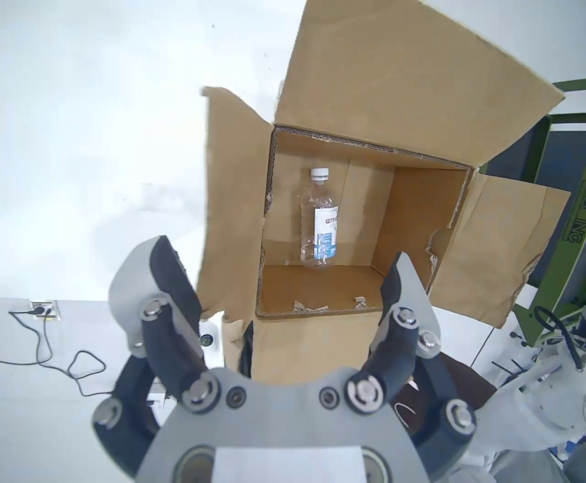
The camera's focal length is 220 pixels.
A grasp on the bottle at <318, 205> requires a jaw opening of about 6.5 cm.
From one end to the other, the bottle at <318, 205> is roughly 17.7 cm.
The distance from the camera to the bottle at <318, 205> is 37.4 cm.
